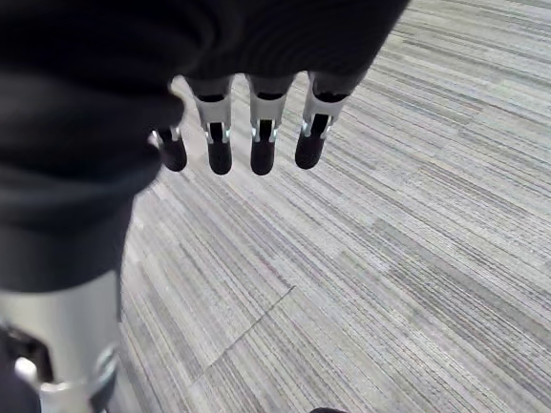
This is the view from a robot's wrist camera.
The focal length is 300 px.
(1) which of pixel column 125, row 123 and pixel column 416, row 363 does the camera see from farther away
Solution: pixel column 416, row 363
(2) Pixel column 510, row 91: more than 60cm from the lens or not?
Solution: Yes.
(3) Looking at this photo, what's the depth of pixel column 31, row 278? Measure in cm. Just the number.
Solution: 6.9
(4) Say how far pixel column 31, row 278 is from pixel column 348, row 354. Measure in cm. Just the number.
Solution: 54.3
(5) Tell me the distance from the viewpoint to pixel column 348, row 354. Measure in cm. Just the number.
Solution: 51.6
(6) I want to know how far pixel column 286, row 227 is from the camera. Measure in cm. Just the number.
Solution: 69.2
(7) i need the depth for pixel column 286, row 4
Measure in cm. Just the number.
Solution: 6.6
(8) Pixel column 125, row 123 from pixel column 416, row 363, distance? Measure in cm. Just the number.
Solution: 56.7
